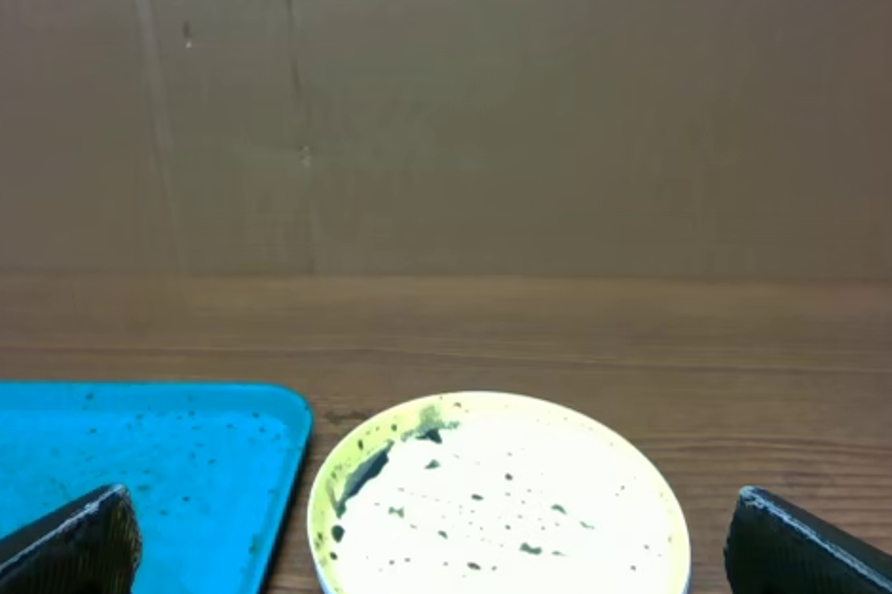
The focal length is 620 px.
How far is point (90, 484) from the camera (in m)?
0.356
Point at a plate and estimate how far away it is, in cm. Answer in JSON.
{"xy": [503, 513], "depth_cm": 32.2}
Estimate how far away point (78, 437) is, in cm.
39.6
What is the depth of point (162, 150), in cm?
59.9
